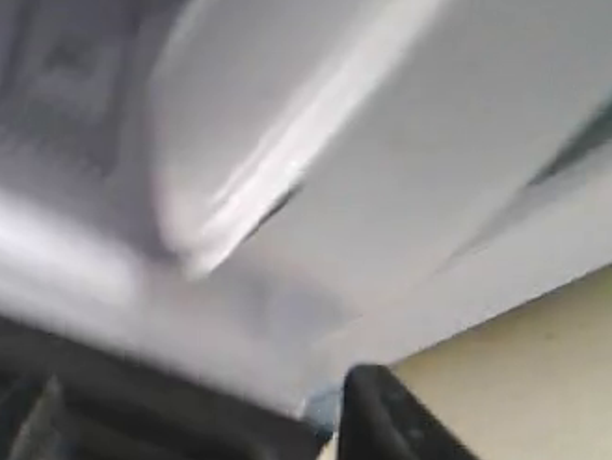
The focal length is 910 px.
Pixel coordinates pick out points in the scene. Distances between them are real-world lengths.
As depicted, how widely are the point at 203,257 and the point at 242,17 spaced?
76 millimetres

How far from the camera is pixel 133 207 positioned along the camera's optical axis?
1.177 feet

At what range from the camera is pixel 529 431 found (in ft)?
0.999

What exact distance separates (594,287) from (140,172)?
17.9cm

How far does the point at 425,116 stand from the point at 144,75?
0.722 ft

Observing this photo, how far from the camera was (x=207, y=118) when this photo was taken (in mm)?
266

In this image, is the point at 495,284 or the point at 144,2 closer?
the point at 495,284

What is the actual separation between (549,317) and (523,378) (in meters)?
0.022

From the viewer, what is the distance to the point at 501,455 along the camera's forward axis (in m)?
0.310

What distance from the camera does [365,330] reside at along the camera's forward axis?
12.82 inches

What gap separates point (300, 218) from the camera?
0.778ft

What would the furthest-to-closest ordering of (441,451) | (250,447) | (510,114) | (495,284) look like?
(250,447) → (495,284) → (510,114) → (441,451)

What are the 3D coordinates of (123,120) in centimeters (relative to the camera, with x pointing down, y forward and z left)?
(-4.7, 38.9, 7.9)

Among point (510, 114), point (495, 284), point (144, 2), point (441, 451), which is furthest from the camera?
point (144, 2)

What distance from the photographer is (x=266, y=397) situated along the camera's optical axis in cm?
34.9

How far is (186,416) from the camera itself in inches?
12.66

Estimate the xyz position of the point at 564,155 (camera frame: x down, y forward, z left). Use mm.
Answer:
(-19, 238, -64)

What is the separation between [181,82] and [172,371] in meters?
0.104

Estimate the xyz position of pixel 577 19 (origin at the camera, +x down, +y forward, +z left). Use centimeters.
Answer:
(-4.8, 21.7, -6.1)

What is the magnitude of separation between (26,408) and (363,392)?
0.129ft

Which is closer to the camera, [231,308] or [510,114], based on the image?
[510,114]

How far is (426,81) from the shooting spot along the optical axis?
21.7cm

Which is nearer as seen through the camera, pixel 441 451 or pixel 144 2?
pixel 441 451
